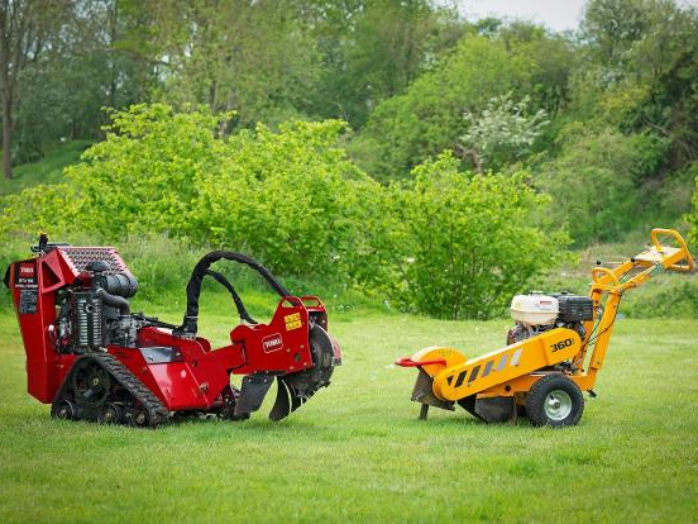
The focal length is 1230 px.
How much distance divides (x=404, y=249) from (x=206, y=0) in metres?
28.8

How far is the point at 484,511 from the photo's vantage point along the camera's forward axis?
892cm

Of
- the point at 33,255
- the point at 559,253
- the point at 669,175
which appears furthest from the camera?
the point at 669,175

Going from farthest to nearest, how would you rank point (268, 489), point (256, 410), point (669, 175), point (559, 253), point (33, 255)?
point (669, 175) → point (559, 253) → point (33, 255) → point (256, 410) → point (268, 489)

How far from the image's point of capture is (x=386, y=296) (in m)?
30.6

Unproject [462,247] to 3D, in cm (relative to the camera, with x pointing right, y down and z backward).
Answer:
(273, -35, -2969)

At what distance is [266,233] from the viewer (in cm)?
2905

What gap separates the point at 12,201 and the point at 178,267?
1177cm

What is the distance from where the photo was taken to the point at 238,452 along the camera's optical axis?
1113cm

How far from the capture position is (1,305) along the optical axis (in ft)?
81.0

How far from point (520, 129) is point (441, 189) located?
2641 cm

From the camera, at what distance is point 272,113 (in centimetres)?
6001

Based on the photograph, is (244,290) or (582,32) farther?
(582,32)

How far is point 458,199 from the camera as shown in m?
29.5

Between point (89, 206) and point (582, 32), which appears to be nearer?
point (89, 206)

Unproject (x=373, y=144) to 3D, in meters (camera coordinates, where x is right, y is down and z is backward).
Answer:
(1.18, -5.62, -59.13)

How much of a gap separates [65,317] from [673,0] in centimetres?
4589

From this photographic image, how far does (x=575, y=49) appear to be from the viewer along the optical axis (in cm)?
6162

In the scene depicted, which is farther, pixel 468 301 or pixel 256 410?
pixel 468 301

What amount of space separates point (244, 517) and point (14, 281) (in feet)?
19.9

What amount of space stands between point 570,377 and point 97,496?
574cm

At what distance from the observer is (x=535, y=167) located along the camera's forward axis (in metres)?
55.8

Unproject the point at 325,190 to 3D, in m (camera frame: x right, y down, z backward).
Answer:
(-0.56, -1.72, -29.68)
